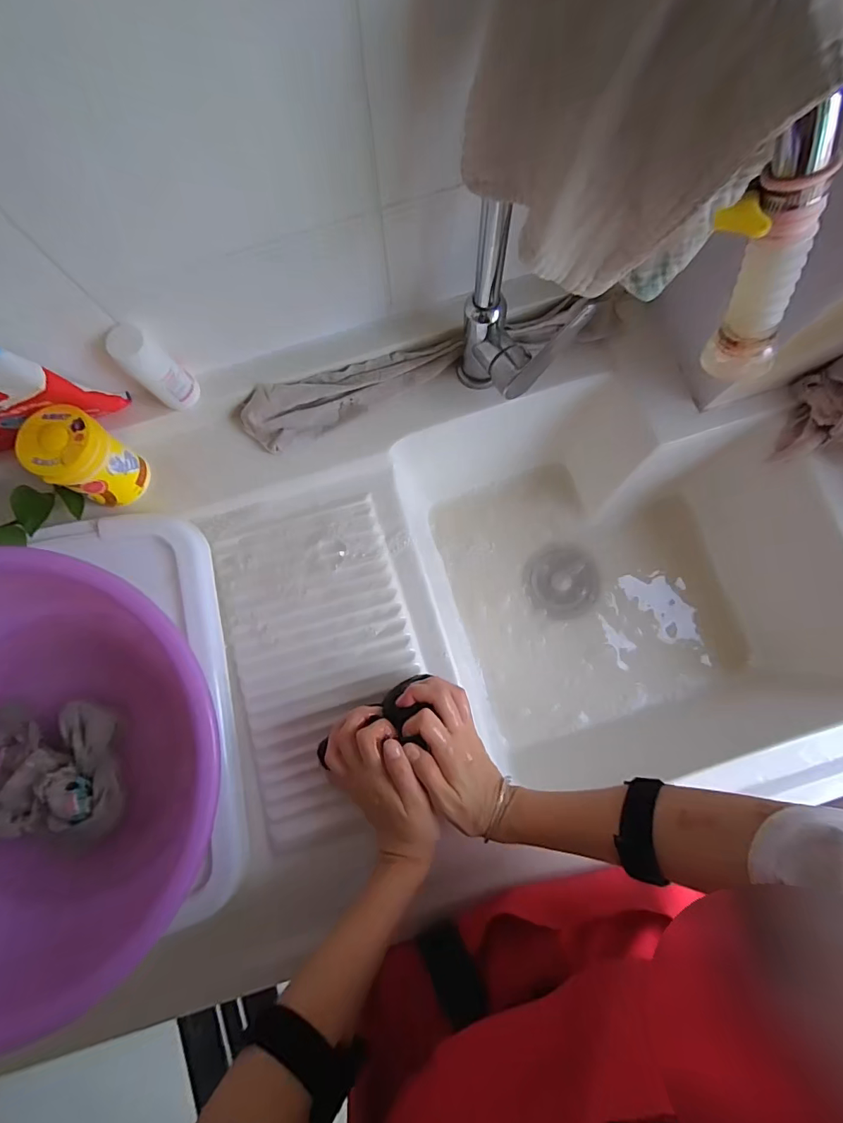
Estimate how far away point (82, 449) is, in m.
0.436
